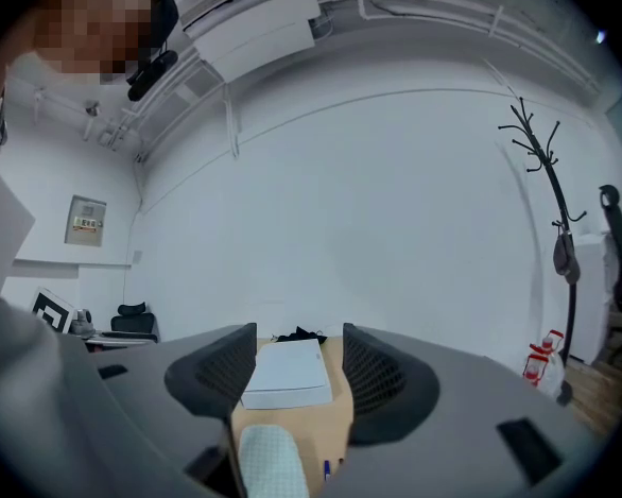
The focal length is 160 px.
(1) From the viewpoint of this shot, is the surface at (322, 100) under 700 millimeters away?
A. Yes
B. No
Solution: B
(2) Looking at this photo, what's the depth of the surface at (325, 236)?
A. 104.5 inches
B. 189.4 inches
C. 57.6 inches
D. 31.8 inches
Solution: D
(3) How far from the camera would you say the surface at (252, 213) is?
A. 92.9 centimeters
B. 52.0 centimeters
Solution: A
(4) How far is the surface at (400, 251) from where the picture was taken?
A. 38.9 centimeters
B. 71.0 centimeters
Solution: B
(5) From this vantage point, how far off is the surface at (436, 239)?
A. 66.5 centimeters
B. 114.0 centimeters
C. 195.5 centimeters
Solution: A
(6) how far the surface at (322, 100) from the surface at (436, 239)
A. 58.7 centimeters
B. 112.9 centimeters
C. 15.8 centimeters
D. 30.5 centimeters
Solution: B
